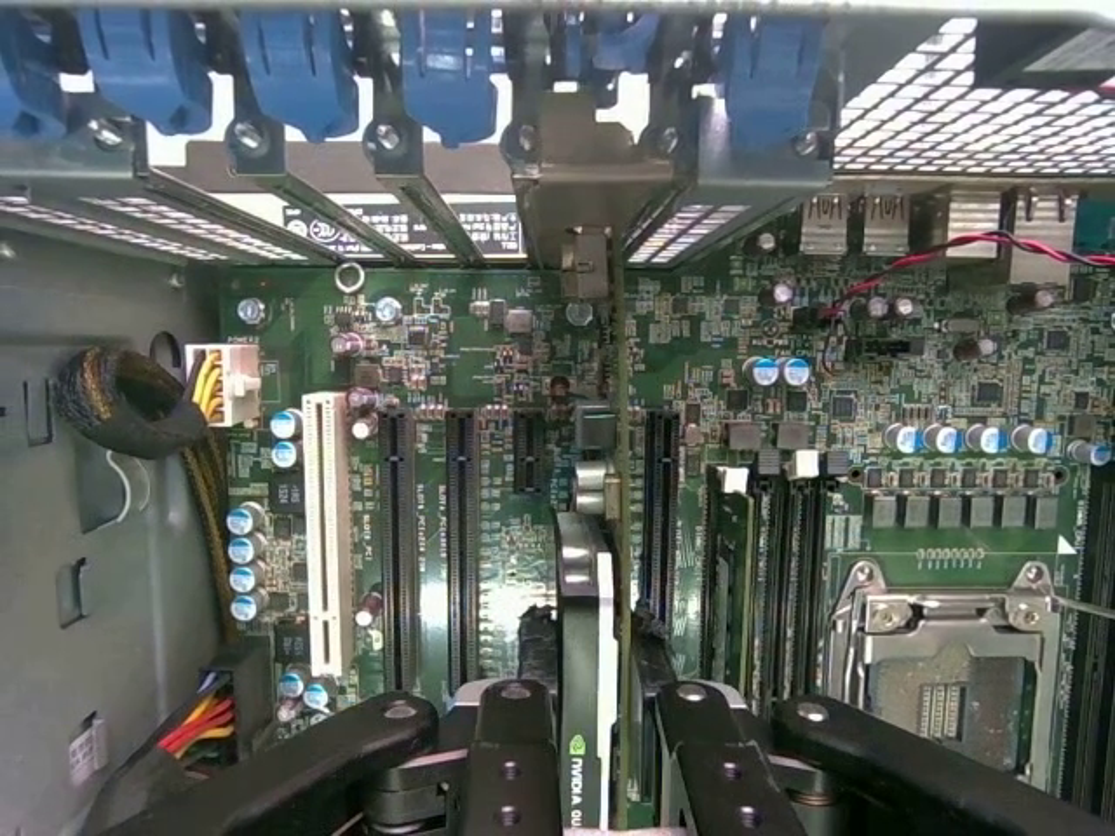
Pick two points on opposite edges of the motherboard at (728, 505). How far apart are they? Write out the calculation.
Physical span ≈ 27.4 cm
Endpoints: (230, 474), (1087, 529)
Span in pixels = √((1087 - 230)² + (529 - 474)²) = 859 px
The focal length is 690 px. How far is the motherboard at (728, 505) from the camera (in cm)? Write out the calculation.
Distance = focal length × physical span / span in pixels = 690 × 27.4 / 859 = 22.0 cm
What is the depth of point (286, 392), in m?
0.21
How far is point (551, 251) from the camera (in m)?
0.17
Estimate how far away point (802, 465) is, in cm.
19.7
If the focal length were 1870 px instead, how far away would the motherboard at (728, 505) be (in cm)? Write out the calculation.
Distance = focal length × physical span / span in pixels = 1870 × 27.4 / 859 = 59.6 cm
